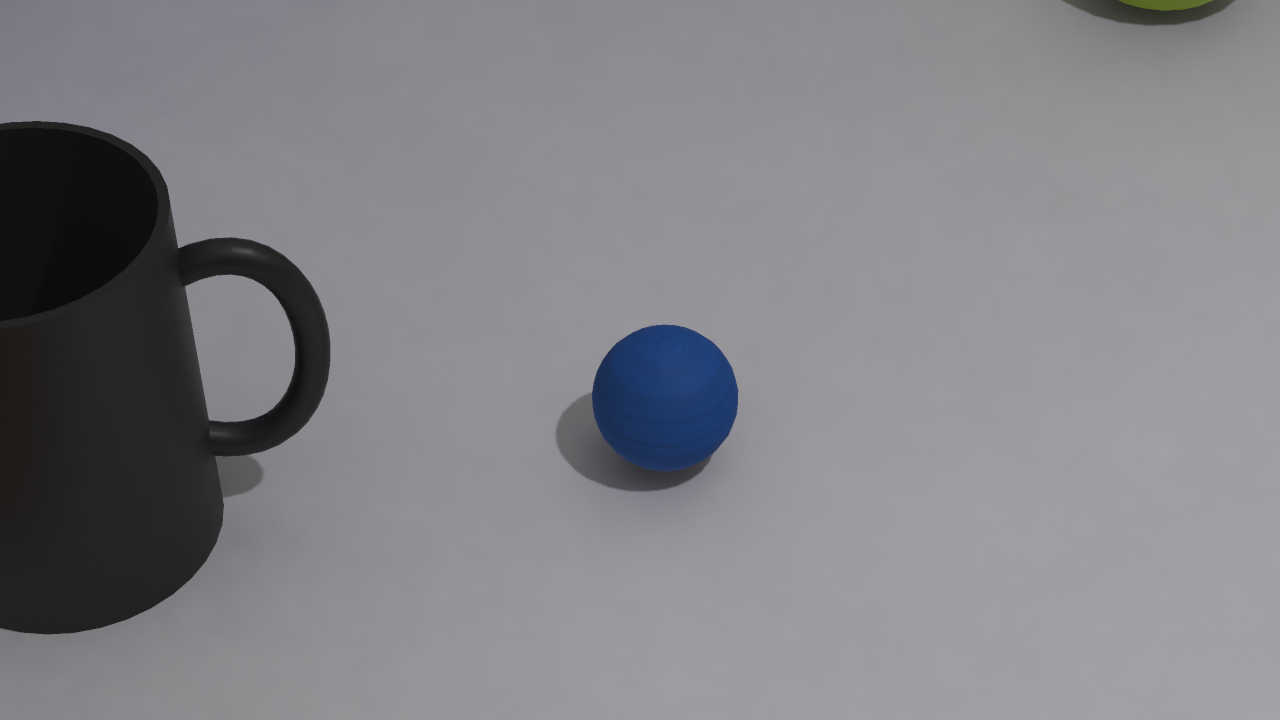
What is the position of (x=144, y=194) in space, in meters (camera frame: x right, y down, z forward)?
(-0.134, -0.045, 0.660)

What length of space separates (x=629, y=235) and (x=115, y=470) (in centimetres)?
21.9

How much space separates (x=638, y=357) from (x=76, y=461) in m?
0.16

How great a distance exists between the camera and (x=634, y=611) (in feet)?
2.24

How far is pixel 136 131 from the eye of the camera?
84.9cm

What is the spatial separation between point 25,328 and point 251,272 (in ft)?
0.23

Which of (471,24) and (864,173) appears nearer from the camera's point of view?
(864,173)

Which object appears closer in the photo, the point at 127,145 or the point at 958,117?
the point at 127,145

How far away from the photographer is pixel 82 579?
2.189ft

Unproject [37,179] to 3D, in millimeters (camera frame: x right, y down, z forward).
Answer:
(-166, -50, 676)

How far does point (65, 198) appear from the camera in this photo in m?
0.68

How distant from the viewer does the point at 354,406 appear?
2.448 feet

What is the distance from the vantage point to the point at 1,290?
0.70 m

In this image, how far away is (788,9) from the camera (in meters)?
0.90

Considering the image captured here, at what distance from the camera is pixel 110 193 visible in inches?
26.49

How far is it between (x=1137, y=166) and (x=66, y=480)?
382 millimetres

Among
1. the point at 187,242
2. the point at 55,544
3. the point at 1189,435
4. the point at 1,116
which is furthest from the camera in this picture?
the point at 1,116

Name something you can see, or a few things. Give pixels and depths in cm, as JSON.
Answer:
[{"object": "mug", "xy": [115, 381], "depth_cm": 63.1}]
